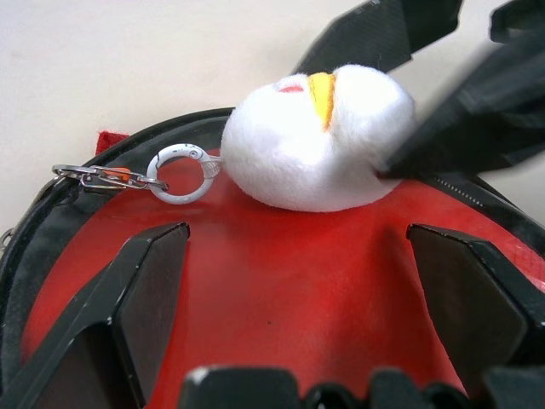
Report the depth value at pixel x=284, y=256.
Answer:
10.4 centimeters.
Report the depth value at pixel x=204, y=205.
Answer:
11.2 centimeters.
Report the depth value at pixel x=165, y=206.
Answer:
11.1 centimeters.
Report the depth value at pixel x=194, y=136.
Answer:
14.0 centimeters.
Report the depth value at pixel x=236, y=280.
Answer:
9.8 centimeters.
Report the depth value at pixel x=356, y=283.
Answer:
10.1 centimeters.
